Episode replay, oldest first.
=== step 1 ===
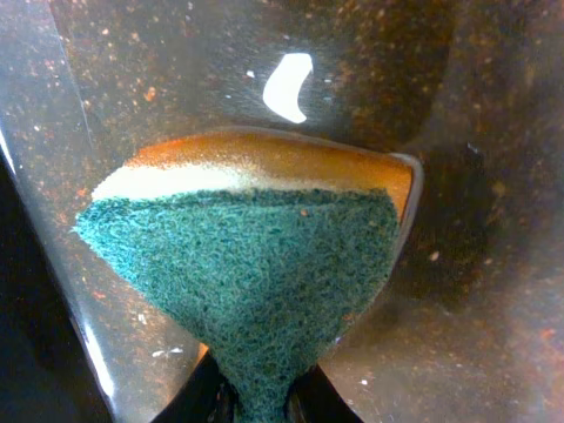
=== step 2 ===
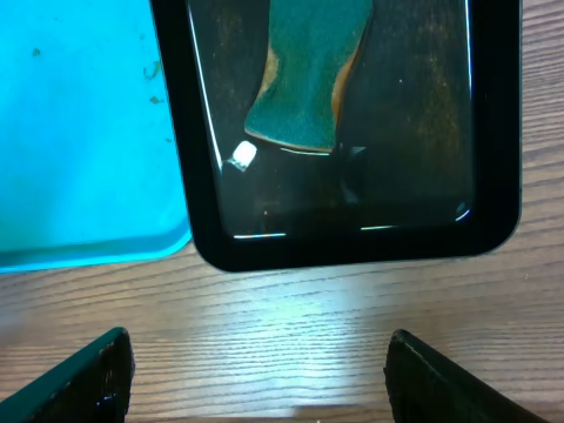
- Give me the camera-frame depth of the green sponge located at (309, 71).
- It's about 219 mm away.
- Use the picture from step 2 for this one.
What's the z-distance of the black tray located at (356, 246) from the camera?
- The camera is 258 mm from the black tray located at (356, 246).
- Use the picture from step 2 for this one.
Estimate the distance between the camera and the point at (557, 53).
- That's 229 mm.
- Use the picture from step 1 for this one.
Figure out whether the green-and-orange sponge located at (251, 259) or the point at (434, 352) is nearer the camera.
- The green-and-orange sponge located at (251, 259), it seems.
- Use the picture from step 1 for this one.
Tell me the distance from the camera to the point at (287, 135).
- Maybe 75 mm.
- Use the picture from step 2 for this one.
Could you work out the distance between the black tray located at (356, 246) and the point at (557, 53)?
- 161 mm or so.
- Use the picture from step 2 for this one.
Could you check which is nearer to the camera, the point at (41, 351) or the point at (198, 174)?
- The point at (198, 174) sits closer.
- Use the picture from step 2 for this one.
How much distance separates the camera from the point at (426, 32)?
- About 232 mm from the camera.
